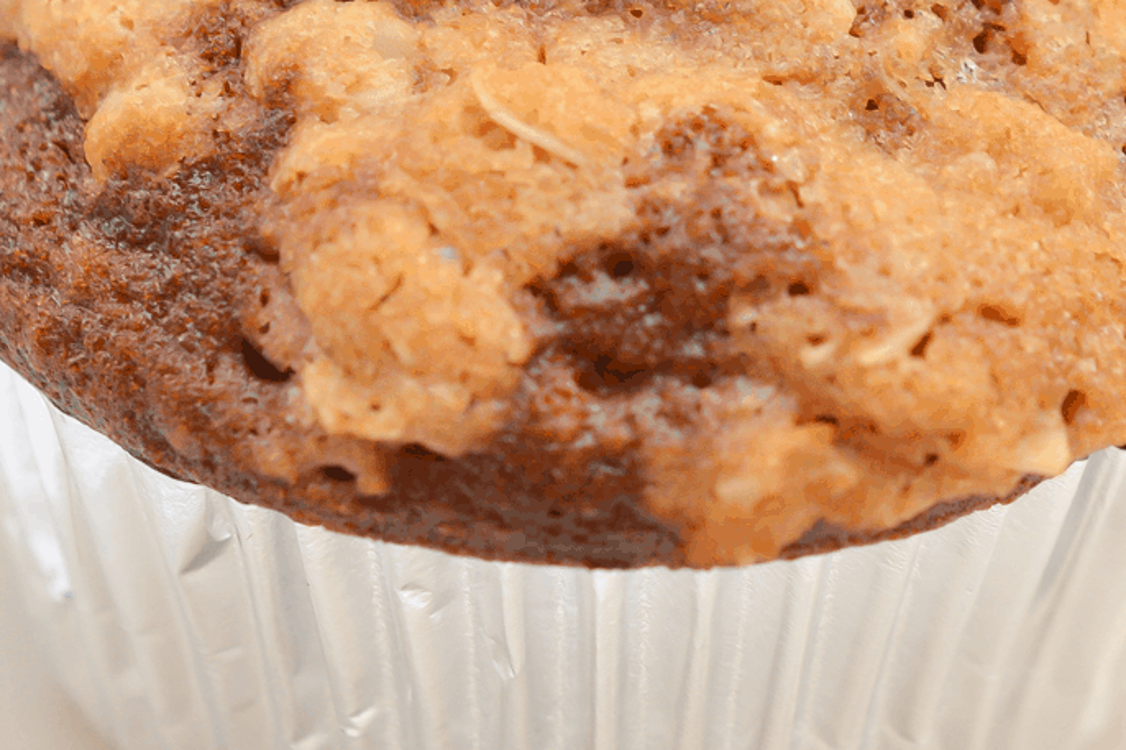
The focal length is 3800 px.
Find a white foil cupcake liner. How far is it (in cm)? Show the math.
Pixel: (591, 691)
Endpoints: (46, 653), (1115, 701)
Apparent size = sqrt((1115 - 46)^2 + (701 - 653)^2) = 1070 px
Actual size ≈ 5.6 cm
Distance from the camera = focal length * actual size / apparent size = 3800 * 5.6 / 1070 = 19.9 cm
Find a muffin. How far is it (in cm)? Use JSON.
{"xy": [604, 279], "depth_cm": 18.3}
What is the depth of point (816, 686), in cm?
19.4
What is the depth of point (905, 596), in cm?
19.1
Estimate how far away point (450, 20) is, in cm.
19.1
